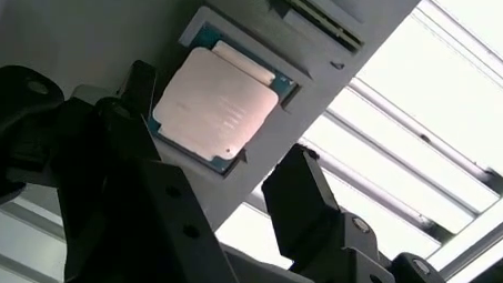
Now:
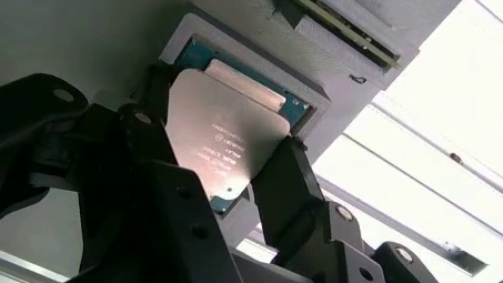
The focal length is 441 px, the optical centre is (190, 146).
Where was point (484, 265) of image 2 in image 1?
[453, 236]
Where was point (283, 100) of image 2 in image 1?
[273, 76]
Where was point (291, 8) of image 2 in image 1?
[282, 4]
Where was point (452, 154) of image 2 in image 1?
[422, 135]
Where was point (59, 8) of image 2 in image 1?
[101, 0]
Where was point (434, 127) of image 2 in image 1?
[403, 108]
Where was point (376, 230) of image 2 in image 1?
[357, 199]
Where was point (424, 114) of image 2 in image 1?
[394, 98]
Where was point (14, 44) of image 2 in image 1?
[64, 29]
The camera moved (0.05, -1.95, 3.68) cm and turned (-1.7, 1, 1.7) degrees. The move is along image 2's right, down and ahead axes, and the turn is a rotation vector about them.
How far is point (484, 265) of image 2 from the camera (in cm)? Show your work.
Match in image 1: (453, 236)
Lens distortion: small
With the camera's turn undone = (453, 236) rotated by (1.7, -1, -1.7) degrees = (444, 214)
Shift in y = 214 - 265 = -51 px
Pixels from centre = 214 - 146 = 68 px
Depth = (focal length * move down - pixels from centre * move ahead) / shift = (441 * (-1.95) - 68 * 3.68) / (-51) = (-859.95 - 250.24) / (-51) = -1110.19 / (-51) = 21.8 cm
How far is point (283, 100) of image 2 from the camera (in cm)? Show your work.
Match in image 1: (273, 76)
Lens distortion: small
With the camera's turn undone = (273, 76) rotated by (1.7, -1, -1.7) degrees = (263, 60)
Shift in y = 60 - 100 = -40 px
Pixels from centre = 60 - 146 = -86 px
Depth = (focal length * move down - pixels from centre * move ahead) / shift = (441 * (-1.95) - (-86) * 3.68) / (-40) = (-859.95 - (-316.48)) / (-40) = -543.47 / (-40) = 13.6 cm
